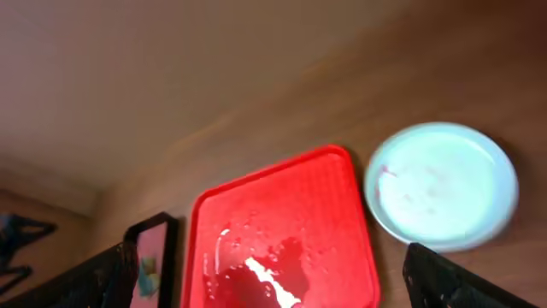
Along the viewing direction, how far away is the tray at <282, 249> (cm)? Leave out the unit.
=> 51.0
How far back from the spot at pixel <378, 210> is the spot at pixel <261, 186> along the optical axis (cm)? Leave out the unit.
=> 17.4
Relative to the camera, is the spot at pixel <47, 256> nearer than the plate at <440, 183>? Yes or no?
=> No.
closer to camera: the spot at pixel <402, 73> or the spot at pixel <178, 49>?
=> spot at pixel <402, 73>
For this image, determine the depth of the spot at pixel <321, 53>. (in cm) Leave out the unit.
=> 66.9
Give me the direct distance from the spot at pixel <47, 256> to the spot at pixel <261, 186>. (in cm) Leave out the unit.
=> 82.8
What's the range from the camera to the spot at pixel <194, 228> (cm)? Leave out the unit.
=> 66.1
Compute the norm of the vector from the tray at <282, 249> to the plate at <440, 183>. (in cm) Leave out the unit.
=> 28.4
